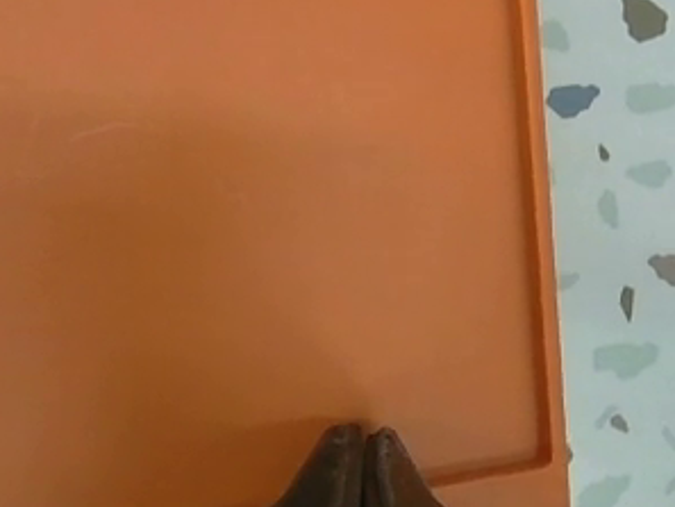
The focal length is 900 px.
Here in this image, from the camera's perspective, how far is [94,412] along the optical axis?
0.462ft

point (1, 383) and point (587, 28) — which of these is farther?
point (587, 28)

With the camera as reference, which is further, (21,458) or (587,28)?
(587,28)

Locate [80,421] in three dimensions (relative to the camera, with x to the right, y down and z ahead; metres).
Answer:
(-0.040, 0.027, 0.140)

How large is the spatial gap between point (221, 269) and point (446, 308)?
39mm

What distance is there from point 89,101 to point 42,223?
0.066 ft

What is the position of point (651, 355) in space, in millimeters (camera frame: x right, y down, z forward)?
(115, 37, 322)

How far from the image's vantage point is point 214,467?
145mm

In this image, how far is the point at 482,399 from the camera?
0.506 ft

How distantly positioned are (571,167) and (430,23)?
0.566ft

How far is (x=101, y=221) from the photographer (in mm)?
141

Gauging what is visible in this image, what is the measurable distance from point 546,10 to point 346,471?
231 millimetres

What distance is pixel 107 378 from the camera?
14.1cm

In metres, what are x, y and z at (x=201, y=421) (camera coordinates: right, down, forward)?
(-0.022, 0.027, 0.144)

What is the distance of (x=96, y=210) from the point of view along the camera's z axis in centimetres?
14.1

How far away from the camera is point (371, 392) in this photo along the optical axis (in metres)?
0.15

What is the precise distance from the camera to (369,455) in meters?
0.13

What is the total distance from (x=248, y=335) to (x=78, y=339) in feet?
0.09

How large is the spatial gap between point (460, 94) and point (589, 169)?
173mm

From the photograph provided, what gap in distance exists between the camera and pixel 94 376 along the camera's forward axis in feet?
0.46

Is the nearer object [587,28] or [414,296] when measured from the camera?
[414,296]
